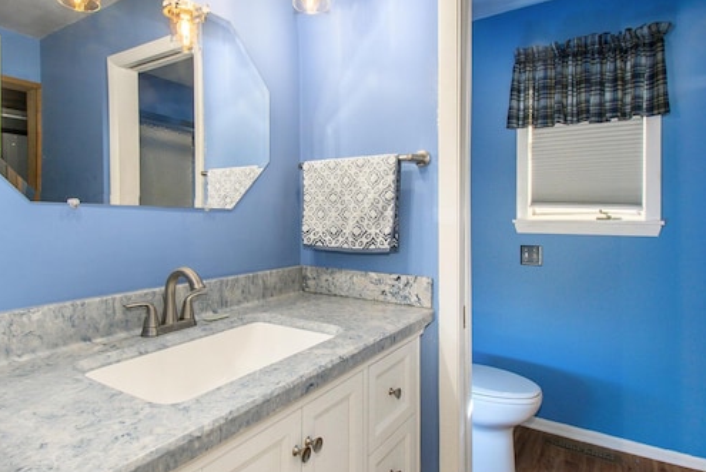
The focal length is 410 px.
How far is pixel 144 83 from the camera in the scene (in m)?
1.16

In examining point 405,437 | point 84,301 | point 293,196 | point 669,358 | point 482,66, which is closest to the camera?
point 84,301

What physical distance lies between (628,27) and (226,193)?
7.00 ft

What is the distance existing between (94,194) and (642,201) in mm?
2376

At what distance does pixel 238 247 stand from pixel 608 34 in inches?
83.3

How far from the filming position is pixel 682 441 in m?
2.01

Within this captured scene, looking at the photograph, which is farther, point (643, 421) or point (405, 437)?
point (643, 421)

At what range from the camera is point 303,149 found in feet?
5.42

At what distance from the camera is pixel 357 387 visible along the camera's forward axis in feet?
3.30

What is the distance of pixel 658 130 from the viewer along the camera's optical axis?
200 cm

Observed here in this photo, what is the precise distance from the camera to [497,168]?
7.95 ft

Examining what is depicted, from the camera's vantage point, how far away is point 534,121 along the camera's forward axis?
2.26 meters

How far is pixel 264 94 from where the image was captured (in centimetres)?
150

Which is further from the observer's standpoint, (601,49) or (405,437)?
(601,49)

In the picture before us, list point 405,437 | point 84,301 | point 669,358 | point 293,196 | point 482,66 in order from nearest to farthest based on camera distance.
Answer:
point 84,301, point 405,437, point 293,196, point 669,358, point 482,66

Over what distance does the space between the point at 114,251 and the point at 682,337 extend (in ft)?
7.97

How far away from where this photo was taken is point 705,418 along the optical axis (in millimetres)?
1949

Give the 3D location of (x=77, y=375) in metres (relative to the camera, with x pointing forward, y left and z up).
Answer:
(0.81, 0.53, -0.27)

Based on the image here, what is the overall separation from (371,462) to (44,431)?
749mm

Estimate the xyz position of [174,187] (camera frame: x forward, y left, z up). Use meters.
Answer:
(1.23, 0.53, 0.15)

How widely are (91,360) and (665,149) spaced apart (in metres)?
2.48

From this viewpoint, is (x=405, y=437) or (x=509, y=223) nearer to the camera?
(x=405, y=437)

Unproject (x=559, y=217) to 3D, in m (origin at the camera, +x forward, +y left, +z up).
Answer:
(2.28, -1.16, 0.11)
